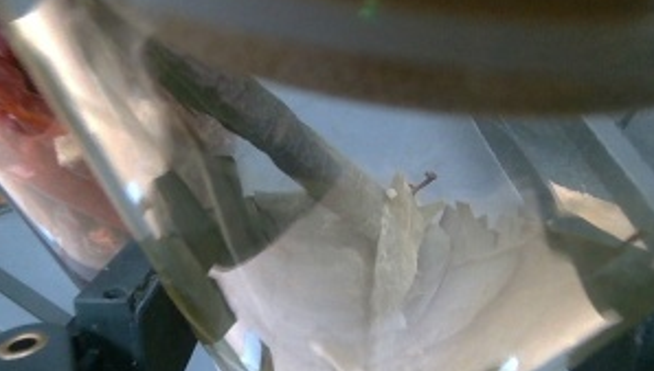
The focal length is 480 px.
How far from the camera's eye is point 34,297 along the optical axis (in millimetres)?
187

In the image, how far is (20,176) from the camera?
106 mm

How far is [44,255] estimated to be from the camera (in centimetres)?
19.6

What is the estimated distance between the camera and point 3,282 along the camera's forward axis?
19.1 centimetres

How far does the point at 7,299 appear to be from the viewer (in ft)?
0.54

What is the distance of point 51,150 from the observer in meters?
0.09

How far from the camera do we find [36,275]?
0.19m
